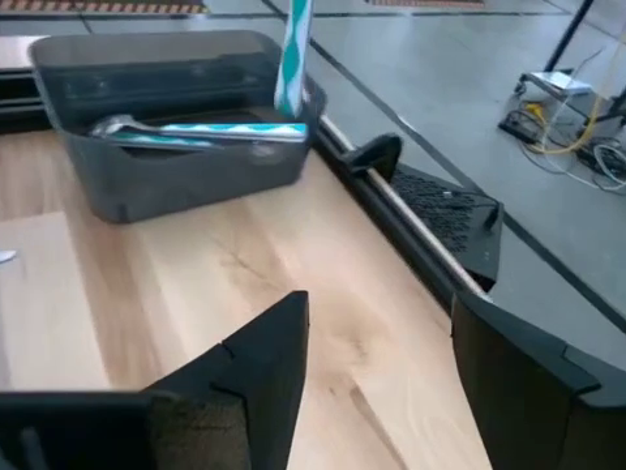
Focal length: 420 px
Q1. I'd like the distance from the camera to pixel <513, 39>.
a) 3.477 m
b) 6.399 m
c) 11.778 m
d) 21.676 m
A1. a

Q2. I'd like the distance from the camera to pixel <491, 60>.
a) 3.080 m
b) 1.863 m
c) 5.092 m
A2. a

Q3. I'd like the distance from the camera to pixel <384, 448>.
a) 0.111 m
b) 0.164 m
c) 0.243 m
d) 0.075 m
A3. c

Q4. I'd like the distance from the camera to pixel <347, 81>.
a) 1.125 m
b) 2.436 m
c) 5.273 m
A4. b

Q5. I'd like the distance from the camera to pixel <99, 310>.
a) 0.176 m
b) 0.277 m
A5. b

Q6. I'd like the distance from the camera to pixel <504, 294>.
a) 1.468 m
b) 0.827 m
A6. a

